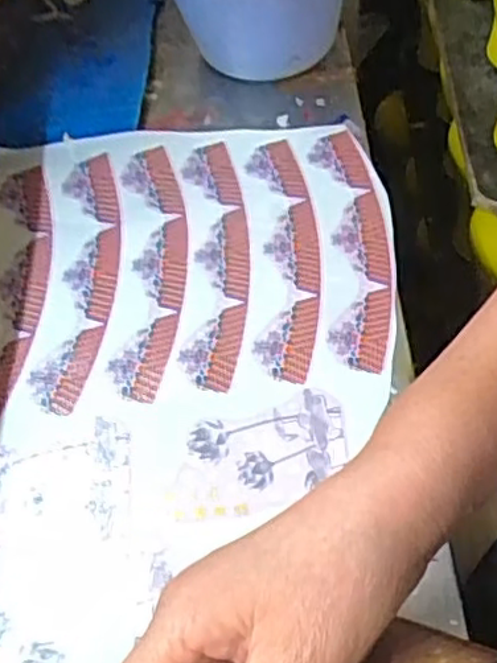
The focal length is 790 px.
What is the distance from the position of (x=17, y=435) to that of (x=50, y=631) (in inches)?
4.48

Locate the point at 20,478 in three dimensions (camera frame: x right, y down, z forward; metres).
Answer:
(-0.118, 0.078, 0.426)

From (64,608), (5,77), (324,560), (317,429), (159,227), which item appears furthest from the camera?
(5,77)

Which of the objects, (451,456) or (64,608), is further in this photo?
(64,608)

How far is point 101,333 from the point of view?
48.5 cm

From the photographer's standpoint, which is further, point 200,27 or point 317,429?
point 200,27

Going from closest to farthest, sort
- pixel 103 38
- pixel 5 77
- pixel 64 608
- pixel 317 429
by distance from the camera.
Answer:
1. pixel 64 608
2. pixel 317 429
3. pixel 5 77
4. pixel 103 38

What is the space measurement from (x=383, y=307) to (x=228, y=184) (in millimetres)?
151

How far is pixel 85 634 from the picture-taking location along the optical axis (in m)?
0.371

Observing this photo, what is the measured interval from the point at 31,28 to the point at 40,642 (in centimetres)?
48.6

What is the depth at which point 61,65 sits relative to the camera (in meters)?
0.631

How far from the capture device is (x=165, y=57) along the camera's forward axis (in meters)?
0.653

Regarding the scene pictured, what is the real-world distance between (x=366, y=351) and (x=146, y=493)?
0.145m

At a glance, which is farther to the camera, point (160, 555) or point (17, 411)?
point (17, 411)

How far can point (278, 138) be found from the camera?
22.74 inches

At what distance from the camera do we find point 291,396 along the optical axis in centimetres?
43.5

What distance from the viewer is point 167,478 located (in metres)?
0.416

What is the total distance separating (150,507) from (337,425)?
10.6cm

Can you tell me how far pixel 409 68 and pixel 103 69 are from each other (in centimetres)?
66.6

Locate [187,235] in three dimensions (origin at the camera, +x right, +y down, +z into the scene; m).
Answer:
(-0.038, -0.060, 0.531)

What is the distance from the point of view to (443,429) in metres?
0.269

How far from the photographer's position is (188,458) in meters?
0.421

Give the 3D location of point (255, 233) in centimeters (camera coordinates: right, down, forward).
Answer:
(0.6, -6.2, 52.2)
